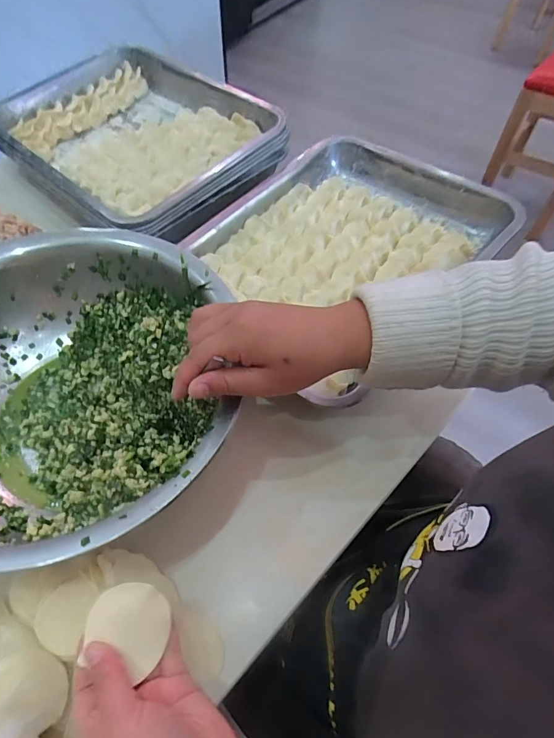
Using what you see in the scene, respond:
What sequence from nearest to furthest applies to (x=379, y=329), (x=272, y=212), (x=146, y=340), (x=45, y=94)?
(x=379, y=329) < (x=146, y=340) < (x=272, y=212) < (x=45, y=94)

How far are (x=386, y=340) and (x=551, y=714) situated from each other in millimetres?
217

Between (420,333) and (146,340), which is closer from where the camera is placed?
(420,333)

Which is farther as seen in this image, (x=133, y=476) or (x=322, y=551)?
(x=322, y=551)

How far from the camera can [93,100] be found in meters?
0.723

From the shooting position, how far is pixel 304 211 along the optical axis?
0.601 m

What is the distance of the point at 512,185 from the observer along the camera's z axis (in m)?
1.984

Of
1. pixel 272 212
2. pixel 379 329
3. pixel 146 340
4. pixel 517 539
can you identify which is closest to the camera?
pixel 517 539

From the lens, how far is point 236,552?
0.345m

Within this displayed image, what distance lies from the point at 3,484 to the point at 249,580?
260 mm

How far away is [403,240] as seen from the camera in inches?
22.01

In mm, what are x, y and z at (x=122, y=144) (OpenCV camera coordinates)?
(-219, -300, 634)

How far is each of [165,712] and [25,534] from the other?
21.2cm

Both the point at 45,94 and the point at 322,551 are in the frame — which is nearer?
the point at 322,551

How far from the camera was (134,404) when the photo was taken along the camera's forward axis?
42.4cm

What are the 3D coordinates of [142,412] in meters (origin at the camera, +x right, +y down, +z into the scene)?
(-0.141, 0.050, 0.422)

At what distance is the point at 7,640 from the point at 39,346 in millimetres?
319

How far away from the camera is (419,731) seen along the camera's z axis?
166 mm

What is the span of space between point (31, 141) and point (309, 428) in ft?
1.924

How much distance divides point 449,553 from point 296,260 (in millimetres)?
385

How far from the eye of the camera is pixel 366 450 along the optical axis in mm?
413

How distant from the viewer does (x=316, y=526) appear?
1.191ft

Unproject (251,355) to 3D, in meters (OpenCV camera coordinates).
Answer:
(-0.019, -0.005, 0.287)
